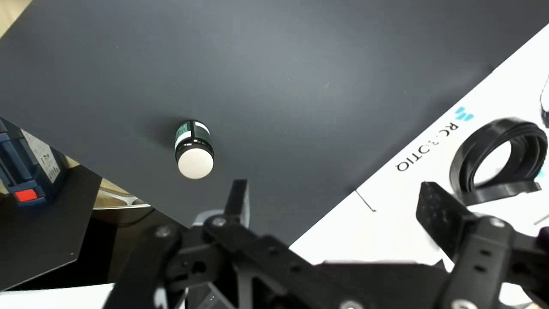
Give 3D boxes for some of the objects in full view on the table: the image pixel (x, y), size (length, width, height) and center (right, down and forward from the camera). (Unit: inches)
1. small pill bottle: [194, 152], [2.3, 2.2, 4.7], [-5.4, -0.6, 21.5] in

